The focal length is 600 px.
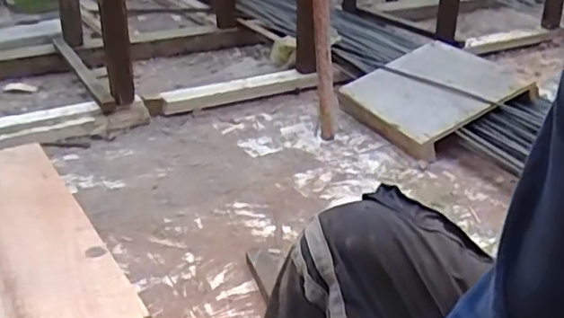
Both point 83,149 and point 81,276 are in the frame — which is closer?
point 81,276

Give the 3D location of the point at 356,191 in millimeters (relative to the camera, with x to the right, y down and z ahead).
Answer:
(181, 80, 1459)

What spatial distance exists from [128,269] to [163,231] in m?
0.139

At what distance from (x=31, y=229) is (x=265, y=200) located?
513 millimetres

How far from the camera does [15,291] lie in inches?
39.61

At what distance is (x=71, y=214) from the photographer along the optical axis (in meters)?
1.262

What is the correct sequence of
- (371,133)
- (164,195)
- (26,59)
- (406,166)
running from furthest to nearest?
(26,59) > (371,133) > (406,166) > (164,195)

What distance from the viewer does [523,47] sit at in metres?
2.581

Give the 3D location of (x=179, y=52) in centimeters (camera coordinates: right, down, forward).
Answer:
(-43.3, -44.8, 251.1)

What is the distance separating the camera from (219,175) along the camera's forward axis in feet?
4.997

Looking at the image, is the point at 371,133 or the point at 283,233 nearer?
the point at 283,233

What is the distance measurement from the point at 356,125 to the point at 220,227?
26.06 inches

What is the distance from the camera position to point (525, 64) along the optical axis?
8.075ft

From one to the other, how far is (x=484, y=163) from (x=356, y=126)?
1.316ft

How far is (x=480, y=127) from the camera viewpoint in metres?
1.613

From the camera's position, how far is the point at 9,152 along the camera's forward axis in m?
1.483

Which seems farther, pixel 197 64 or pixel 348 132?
pixel 197 64

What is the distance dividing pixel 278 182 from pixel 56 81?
114.4cm

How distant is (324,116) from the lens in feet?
5.677

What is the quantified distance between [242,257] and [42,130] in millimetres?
837

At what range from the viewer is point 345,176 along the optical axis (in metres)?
1.525

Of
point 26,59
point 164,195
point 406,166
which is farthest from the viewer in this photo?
point 26,59

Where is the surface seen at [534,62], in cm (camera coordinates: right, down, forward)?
(104.3, -39.8, 246.2)
